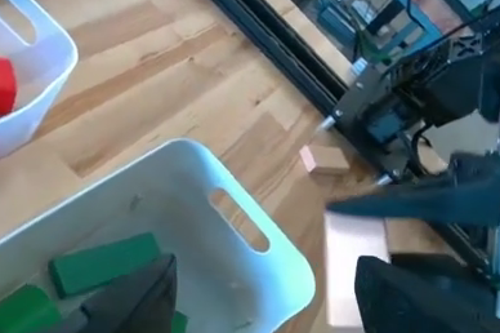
What's the straight-line gap from fingertip to the plain wooden block @ 324,159?
1: 192 mm
2: 396 mm
Answer:
2
left or right to line up w/ the green block @ 83,270?
1: right
2: left
Answer:
2
How far away along the pointing direction is the green block @ 83,270 from the gripper fingertips?
1: 532 mm
2: 1040 mm
3: 139 mm
4: 272 mm
Answer:
3
Which way and how far, horizontally and vertically, to line the fingers up with the white tray @ 246,288?
1: left: 3 mm, up: 117 mm
2: left: 3 mm, down: 117 mm
Answer:
2
